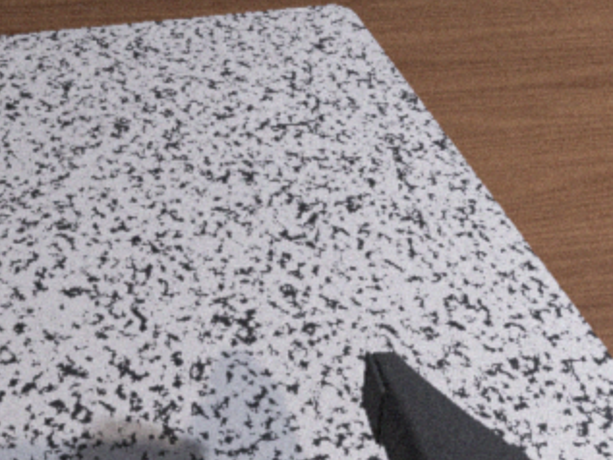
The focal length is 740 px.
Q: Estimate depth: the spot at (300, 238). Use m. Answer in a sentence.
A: I'd say 0.246 meters.
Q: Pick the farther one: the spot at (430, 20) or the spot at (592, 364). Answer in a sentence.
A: It's the spot at (430, 20).
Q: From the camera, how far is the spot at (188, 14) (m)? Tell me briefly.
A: Looks like 0.327 meters.
